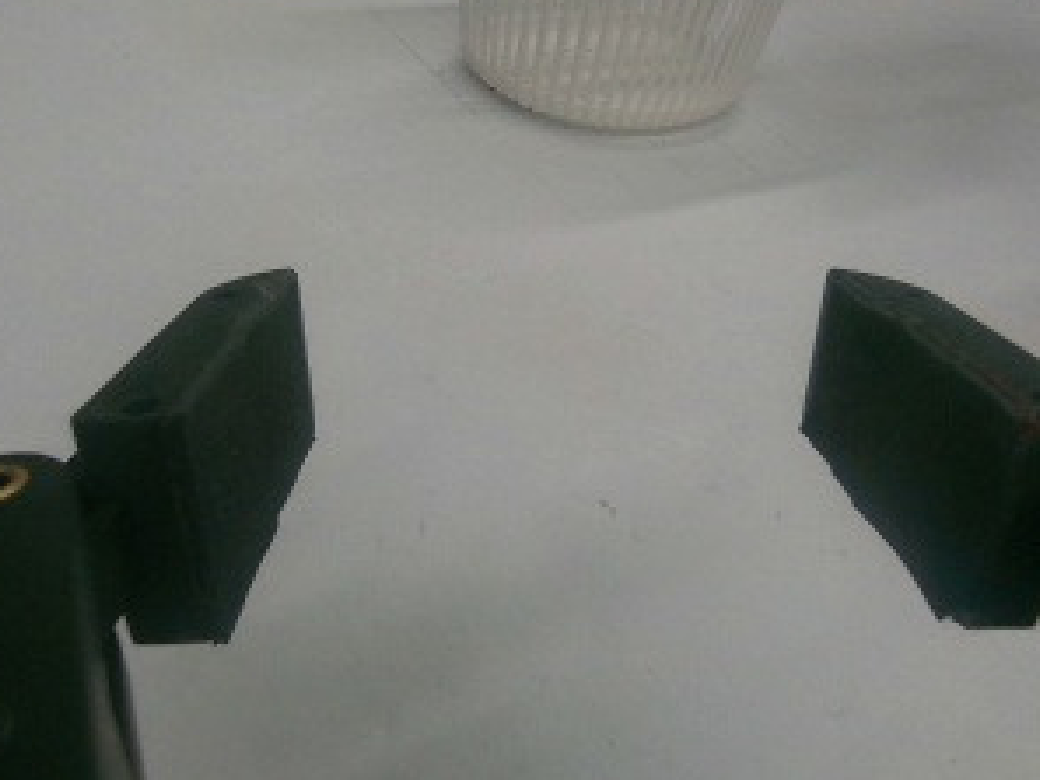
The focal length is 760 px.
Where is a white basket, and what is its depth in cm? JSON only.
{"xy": [618, 36], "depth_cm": 26.7}
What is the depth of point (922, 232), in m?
0.285
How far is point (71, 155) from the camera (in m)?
0.228
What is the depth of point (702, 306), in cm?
23.0
